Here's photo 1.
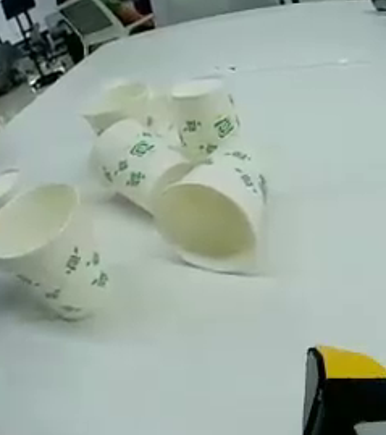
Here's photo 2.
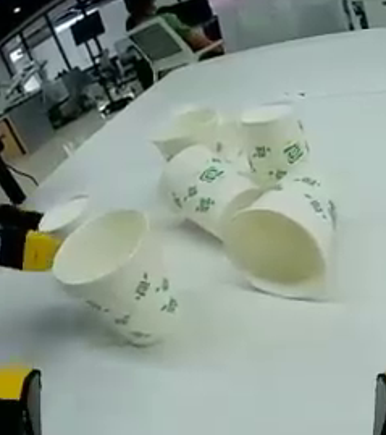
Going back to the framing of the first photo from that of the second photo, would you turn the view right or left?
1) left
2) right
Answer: 2)
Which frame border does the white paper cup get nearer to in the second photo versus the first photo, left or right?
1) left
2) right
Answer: 2)
